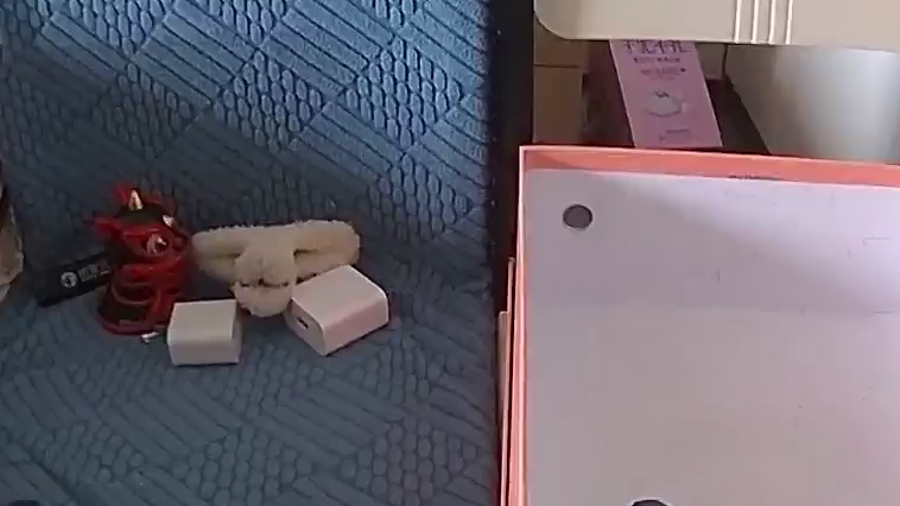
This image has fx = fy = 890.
Which horizontal direction in the frame leads the white block near (338,307) to the pink carton near (807,354)? Format: JSON Answer: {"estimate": "right"}
Estimate the width of the white block near (338,307): is it above 15 centimetres? Format: JSON Answer: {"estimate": false}
